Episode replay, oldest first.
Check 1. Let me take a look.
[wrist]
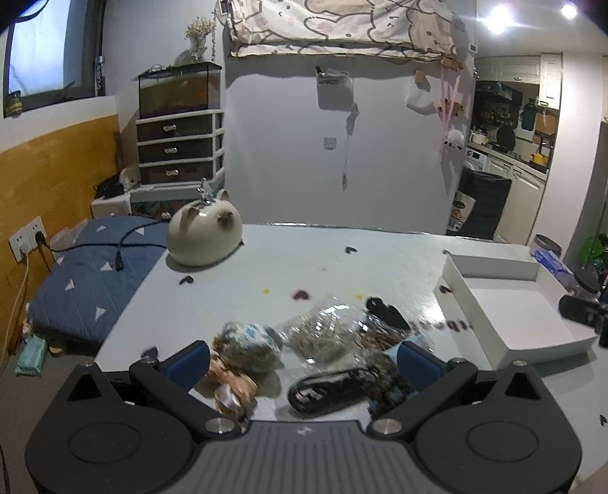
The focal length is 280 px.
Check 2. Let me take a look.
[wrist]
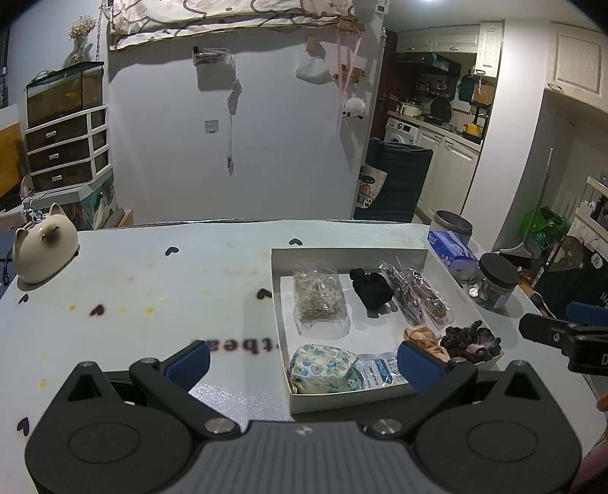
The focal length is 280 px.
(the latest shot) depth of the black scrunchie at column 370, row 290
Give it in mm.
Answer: 443
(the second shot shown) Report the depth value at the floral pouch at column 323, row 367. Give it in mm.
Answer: 304
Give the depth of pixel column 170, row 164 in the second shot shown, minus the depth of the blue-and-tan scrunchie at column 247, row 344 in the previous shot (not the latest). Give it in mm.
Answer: 744
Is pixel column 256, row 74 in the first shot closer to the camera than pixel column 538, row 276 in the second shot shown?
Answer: yes
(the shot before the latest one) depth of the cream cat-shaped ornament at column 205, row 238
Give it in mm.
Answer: 517
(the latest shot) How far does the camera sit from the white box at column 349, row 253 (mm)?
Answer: 508
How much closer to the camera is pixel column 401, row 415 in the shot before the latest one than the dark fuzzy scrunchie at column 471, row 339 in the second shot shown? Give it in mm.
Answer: 292
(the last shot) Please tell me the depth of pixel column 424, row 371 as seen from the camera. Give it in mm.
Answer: 111
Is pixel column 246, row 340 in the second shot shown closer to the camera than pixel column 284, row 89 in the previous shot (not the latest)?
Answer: yes
